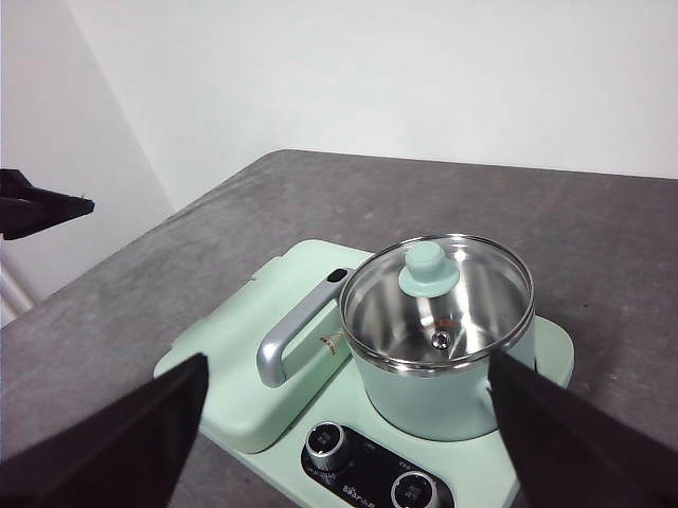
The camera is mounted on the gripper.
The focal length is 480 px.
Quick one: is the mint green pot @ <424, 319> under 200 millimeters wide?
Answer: yes
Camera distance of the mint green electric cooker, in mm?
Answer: 461 millimeters
